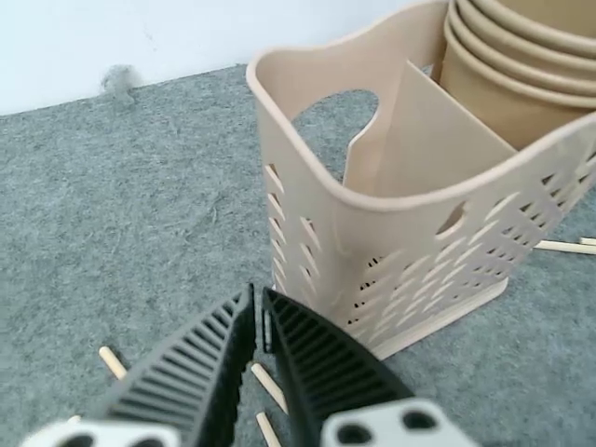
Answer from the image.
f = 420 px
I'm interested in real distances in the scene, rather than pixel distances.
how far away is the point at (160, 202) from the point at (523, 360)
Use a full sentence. The Euclidean distance from the point at (523, 360) to the point at (160, 202) measures 24.5 centimetres.
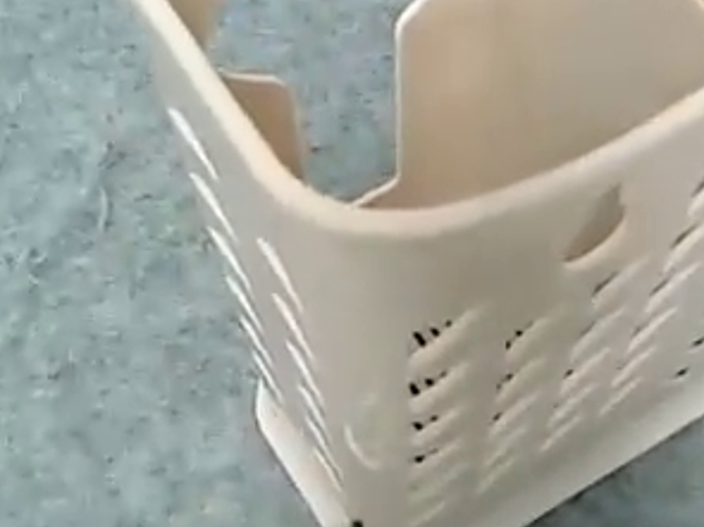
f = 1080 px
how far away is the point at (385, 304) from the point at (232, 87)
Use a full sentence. The Euclidean distance from the point at (232, 87) to the point at (385, 304) measures 6.9 centimetres.
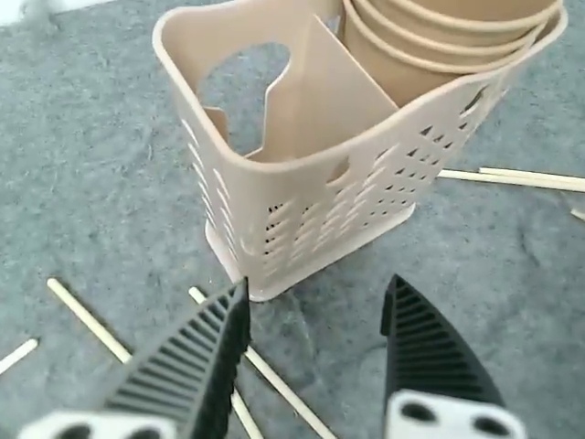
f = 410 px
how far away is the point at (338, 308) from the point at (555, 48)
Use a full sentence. The Euclidean distance from the point at (555, 48) to the point at (338, 308) measures 29.2 centimetres.
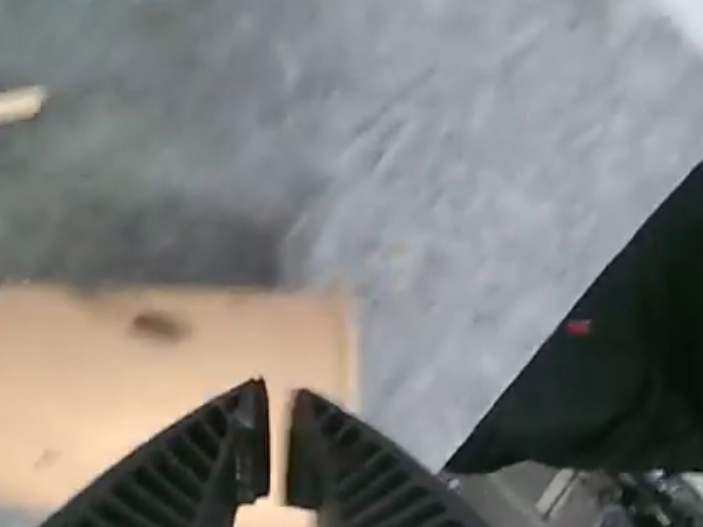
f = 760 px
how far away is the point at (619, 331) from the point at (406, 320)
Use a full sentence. The Euclidean distance from the point at (406, 320) to the point at (619, 331) measures 49.1 centimetres.
